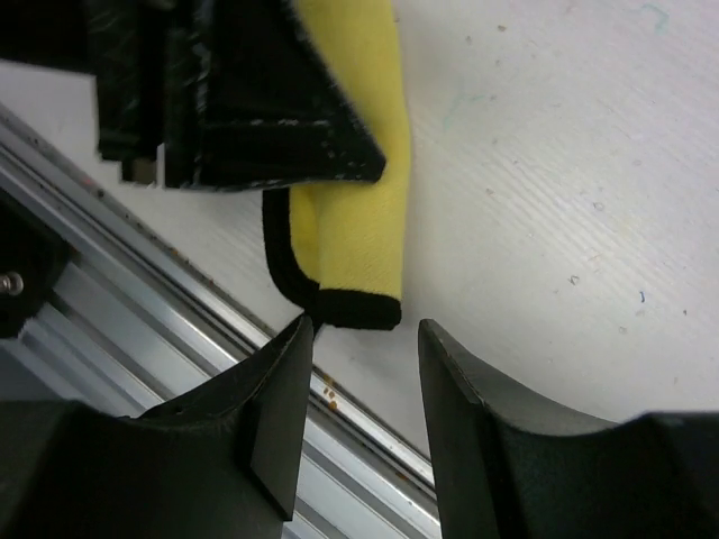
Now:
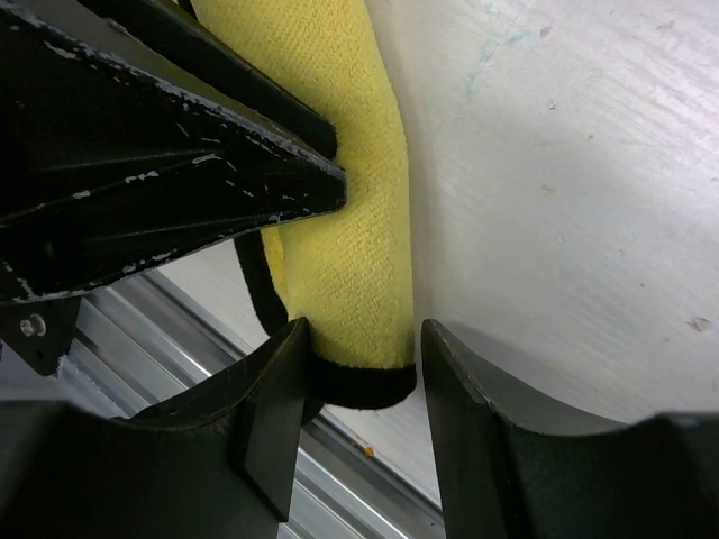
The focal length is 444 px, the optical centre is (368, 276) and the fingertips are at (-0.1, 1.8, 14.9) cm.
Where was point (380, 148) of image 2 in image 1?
[399, 150]
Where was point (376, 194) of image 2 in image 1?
[395, 178]
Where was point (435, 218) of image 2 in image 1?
[416, 206]
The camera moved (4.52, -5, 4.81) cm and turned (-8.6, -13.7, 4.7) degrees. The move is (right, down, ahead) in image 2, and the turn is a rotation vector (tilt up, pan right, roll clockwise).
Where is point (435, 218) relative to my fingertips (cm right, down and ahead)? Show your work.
Same point in image 1: (416, 206)
Lens distortion: small
Without the rotation = (416, 206) rotated by (8.6, 13.7, -4.7) degrees = (523, 120)
Shift in y = 120 - 218 = -98 px
Pixels from centre = 120 - 276 = -156 px
Depth = (focal length * move down - pixels from centre * move ahead) / shift = (444 * (-5) - (-156) * 4.81) / (-98) = (-2220 - (-750.36)) / (-98) = -1469.64 / (-98) = 15.0 cm
Right of the camera = (x - centre x) * depth / focal length = (435 - 368) * 15.0 / 444 = 2.3 cm
Down from the camera = (y - centre y) * depth / focal length = (218 - 276) * 15.0 / 444 = -2.0 cm
Offset = (right, down, depth) - fingertips = (2.3, -2.0, 15.0) - (-0.1, 1.8, 14.9) = (2.4, -3.8, 0.1) cm
Between the fingers? no
